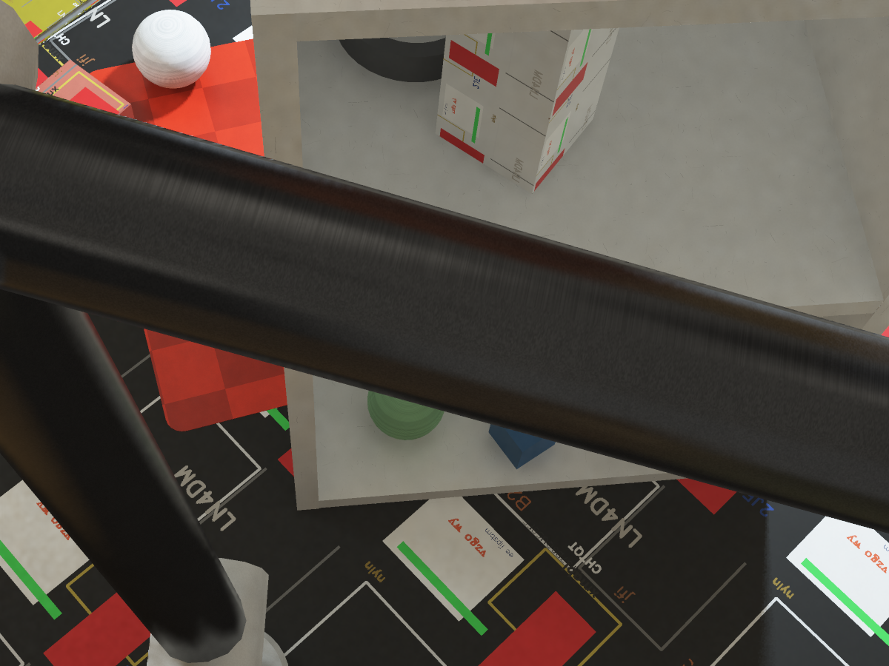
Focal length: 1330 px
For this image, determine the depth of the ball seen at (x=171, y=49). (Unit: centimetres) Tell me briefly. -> Approximately 106.6 centimeters.
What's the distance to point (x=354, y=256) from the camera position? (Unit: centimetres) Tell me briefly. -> Maybe 30.5 centimeters.
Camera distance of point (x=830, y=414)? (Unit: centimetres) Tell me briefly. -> Around 31.6 centimeters.
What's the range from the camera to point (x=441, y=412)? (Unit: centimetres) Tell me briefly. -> Approximately 94.9 centimeters.
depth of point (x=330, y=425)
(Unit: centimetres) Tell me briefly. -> Approximately 97.6 centimeters.
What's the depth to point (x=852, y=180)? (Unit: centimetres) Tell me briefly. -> Looks like 77.9 centimeters.
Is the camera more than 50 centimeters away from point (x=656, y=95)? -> Yes
